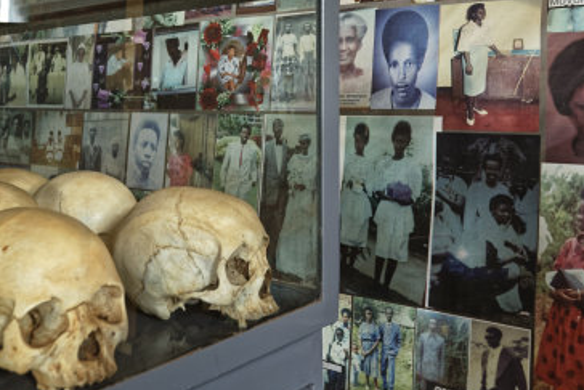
Along its longest axis, how long is the black and white photograph located at x=485, y=227 (cm)? Leave out the unit.
14.6
Quick one: depth of the color photograph located at x=385, y=206 (cm)? Leave out the unit.
83.8
What's the overall length of the color photograph located at x=385, y=206 (cm)? Leave out the unit.
15.6
